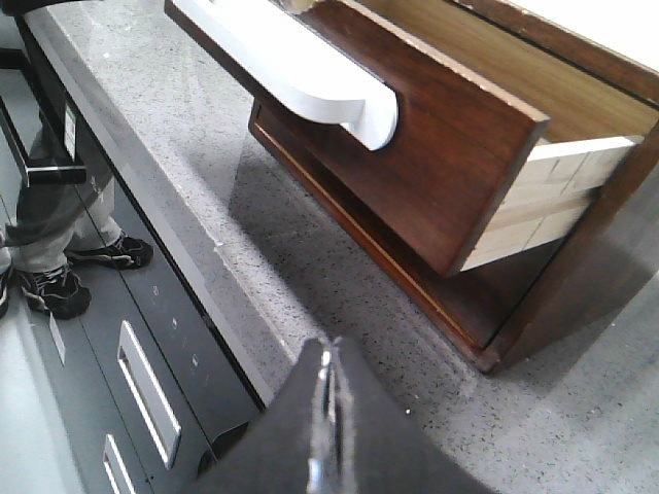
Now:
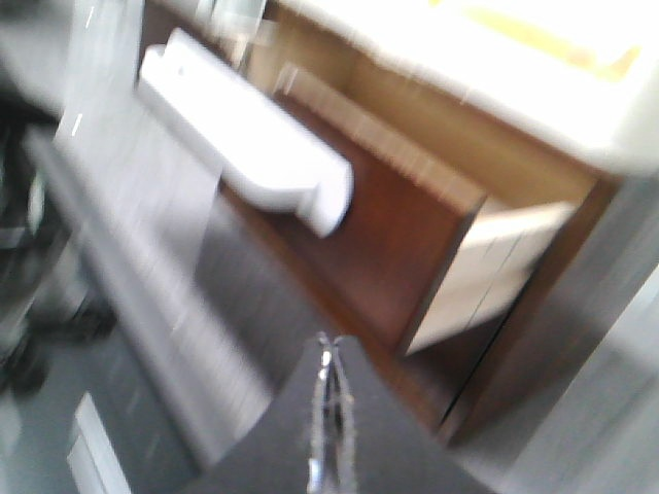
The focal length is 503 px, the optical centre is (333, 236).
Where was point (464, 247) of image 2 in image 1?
[531, 161]
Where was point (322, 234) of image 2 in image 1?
[372, 147]
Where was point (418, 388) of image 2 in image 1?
[459, 319]
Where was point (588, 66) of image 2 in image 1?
out of view
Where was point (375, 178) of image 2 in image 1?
[432, 87]
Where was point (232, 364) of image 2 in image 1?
[271, 290]
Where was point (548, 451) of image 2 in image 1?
[589, 386]
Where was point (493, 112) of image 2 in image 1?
[560, 22]
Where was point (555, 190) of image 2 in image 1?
[625, 109]
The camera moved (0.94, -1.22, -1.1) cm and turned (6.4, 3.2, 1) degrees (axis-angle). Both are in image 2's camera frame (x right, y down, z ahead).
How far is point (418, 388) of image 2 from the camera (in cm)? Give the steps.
Match in image 1: (459, 319)
Lens distortion: small
Corrected for the turn = (459, 319) rotated by (-6.4, -3.2, -1) degrees = (434, 375)
Shift in x = 434 - 418 = 16 px
Pixels from centre = 434 - 333 = 101 px
Depth = (focal length * move right - pixels from centre * move ahead) / shift = (503 * 0.94 - 101 * (-1.1)) / 16 = (472.82 - (-111.1)) / 16 = 583.92 / 16 = 36.5 cm
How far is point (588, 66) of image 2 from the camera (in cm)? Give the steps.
Match in image 1: out of view, so can't triangulate
Depth ~ 27.1 cm
